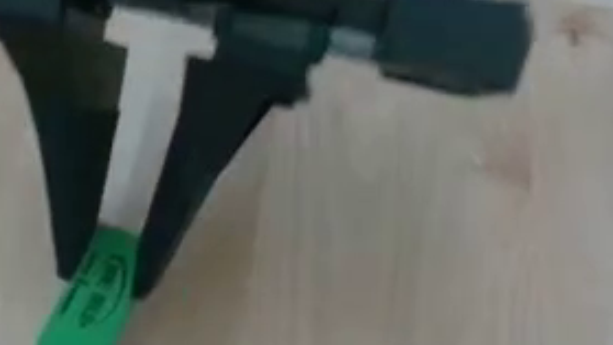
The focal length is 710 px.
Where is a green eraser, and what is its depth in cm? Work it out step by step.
Pixel: (84, 326)
Endpoints: (67, 291), (126, 321)
Size in the image = sqrt((126 - 67)^2 + (321 - 291)^2) = 66 px
True size ≈ 1.9 cm
Distance = focal length * true size / size in the image = 710 * 1.9 / 66 = 20.4 cm
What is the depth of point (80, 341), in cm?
20.2
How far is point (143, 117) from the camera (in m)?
0.27
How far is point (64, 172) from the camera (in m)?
0.20
